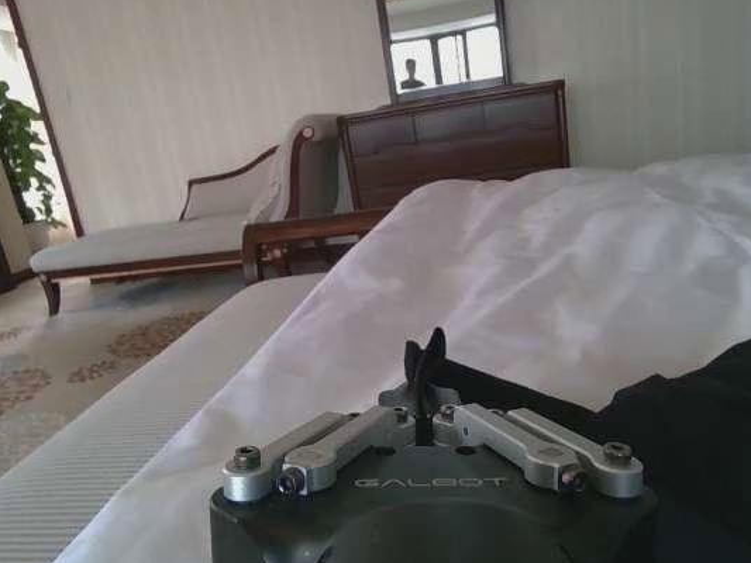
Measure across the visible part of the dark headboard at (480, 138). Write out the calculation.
True size ≈ 112.6 cm
Edge pixels: (347, 164), (565, 123)
Apparent size = √((565 - 347)² + (164 - 123)²) = 222 px
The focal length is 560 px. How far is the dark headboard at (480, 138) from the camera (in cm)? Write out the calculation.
Distance from the camera = focal length × true size / apparent size = 560 × 112.6 / 222 = 284.0 cm
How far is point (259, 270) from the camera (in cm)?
157.5
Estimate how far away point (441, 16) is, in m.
3.11
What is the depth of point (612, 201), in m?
0.88
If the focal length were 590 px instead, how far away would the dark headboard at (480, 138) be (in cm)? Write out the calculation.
Distance from the camera = focal length × true size / apparent size = 590 × 112.6 / 222 = 299.3 cm
